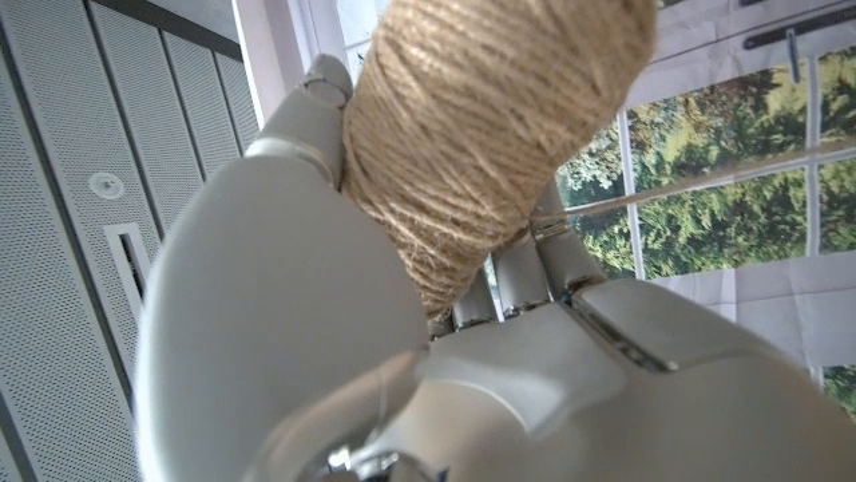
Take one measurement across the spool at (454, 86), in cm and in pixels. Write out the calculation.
True size: about 5.4 cm
Opposite edges: (379, 24), (556, 170)
Apparent size = sqrt((556 - 379)^2 + (170 - 24)^2) = 229 px
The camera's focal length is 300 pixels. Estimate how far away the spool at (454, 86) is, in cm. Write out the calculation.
Depth = focal length * true size / apparent size = 300 * 5.4 / 229 = 7.1 cm
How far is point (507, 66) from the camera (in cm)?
6.1
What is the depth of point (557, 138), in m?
0.07
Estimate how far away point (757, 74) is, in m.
0.37
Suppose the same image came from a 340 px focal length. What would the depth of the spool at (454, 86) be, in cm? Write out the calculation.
Depth = focal length * true size / apparent size = 340 * 5.4 / 229 = 8.0 cm
